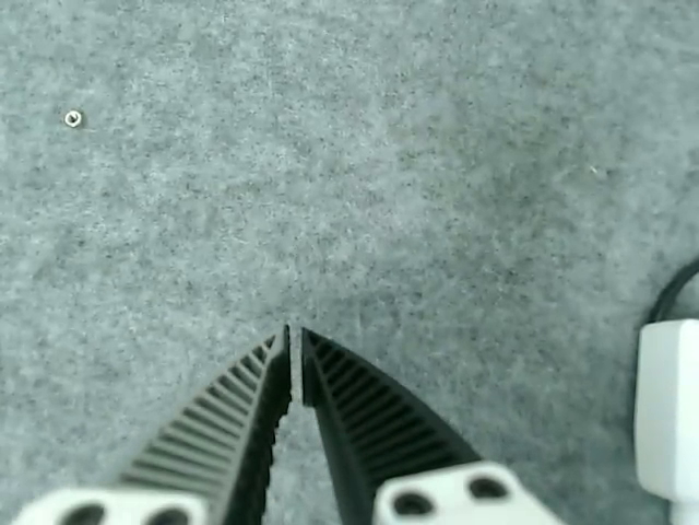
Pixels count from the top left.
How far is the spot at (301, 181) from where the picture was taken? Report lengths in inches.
The depth is 6.6in.

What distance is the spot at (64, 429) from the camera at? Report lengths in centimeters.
Roughly 15.0cm.

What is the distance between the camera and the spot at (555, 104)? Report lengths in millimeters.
Approximately 178mm.

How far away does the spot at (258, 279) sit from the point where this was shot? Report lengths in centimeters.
16.1cm from the camera.

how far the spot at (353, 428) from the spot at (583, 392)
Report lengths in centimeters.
They're about 10.0cm apart.

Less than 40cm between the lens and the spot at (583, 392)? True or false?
True.

